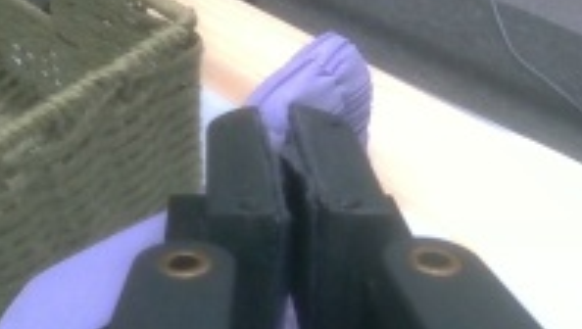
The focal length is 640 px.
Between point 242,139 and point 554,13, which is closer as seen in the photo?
point 242,139

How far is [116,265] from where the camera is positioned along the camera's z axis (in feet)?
0.26

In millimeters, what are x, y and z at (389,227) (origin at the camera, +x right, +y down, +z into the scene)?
(12, 7, 80)

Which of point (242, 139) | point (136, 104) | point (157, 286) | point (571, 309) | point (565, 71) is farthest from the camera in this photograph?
point (565, 71)

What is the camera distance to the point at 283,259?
0.265 ft

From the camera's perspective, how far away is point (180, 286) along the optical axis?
6.6 cm

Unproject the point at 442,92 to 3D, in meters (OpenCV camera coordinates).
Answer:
(0.312, -0.153, 1.378)

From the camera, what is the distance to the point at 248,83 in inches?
15.43

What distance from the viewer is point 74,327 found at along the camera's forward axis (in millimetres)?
69

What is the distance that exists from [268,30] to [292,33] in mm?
16

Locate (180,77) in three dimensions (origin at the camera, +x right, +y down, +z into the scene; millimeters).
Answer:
(-39, -30, 220)

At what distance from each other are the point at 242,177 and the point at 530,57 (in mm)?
1457

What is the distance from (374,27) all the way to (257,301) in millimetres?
1461

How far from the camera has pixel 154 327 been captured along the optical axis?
6.0 cm

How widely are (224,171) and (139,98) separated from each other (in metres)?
0.13

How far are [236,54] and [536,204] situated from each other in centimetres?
19.5

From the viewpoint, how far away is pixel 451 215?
1.107 feet

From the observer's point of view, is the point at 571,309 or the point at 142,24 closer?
the point at 142,24

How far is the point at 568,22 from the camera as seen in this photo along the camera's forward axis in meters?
1.51

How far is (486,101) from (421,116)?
1.04m

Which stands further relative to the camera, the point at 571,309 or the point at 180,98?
the point at 571,309

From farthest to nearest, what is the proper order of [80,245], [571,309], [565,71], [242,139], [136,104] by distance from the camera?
[565,71] > [571,309] > [80,245] > [136,104] > [242,139]

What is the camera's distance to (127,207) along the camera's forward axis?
0.24 m
